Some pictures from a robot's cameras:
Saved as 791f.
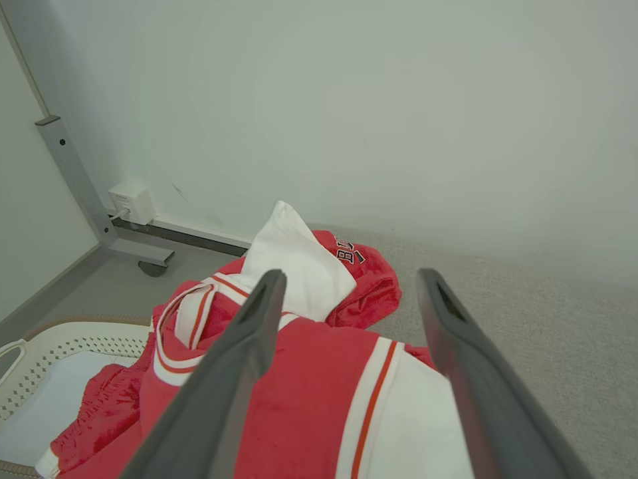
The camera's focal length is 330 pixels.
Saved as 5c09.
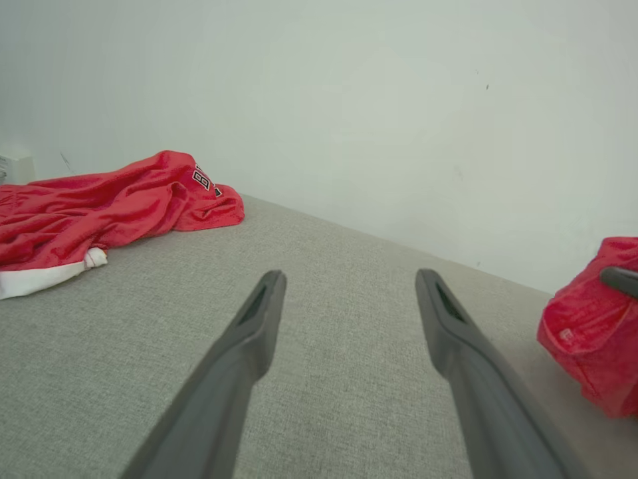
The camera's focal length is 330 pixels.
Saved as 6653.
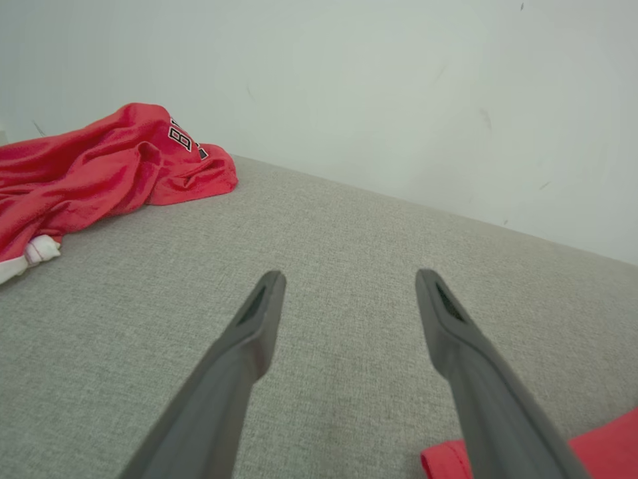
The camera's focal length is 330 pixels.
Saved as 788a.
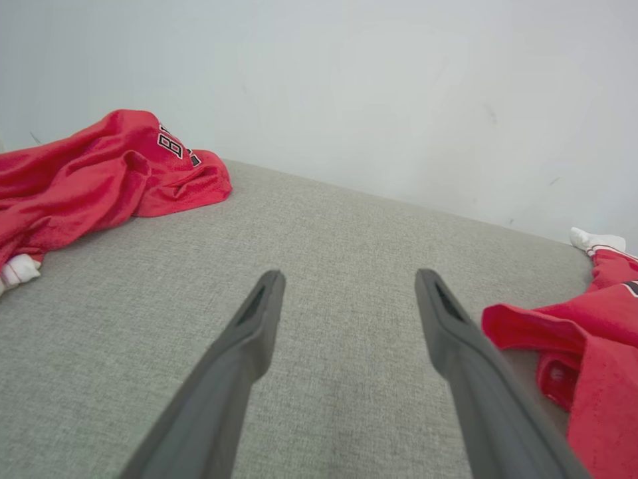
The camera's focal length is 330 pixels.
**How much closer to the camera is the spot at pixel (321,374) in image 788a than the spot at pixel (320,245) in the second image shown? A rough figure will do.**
216 millimetres.

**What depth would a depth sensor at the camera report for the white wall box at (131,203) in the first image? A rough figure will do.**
Approximately 842 millimetres.

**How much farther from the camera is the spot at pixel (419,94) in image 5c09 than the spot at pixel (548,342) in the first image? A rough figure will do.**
328 millimetres.

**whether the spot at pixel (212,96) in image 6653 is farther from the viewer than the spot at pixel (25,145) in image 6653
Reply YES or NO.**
YES.

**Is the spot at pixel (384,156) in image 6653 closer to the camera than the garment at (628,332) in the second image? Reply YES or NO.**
NO.

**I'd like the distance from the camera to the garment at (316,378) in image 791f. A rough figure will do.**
Approximately 173 millimetres.

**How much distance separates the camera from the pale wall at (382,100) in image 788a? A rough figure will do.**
Approximately 539 millimetres.

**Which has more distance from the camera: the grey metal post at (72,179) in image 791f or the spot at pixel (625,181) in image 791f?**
The grey metal post at (72,179) in image 791f.

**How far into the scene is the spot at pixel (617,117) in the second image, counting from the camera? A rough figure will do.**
Approximately 536 millimetres.

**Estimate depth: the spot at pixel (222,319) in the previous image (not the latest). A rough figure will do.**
Approximately 189 millimetres.

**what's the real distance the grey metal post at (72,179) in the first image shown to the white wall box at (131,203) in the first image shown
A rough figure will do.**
Approximately 153 millimetres.

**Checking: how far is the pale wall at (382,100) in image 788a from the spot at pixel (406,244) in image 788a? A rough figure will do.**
Approximately 355 millimetres.

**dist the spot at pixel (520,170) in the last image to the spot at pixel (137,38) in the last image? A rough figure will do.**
Approximately 702 millimetres.

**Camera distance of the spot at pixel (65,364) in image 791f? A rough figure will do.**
Approximately 575 millimetres.

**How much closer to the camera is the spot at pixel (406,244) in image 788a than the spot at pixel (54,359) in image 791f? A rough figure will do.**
293 millimetres.

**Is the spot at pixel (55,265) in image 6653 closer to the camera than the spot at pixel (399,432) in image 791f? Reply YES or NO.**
NO.

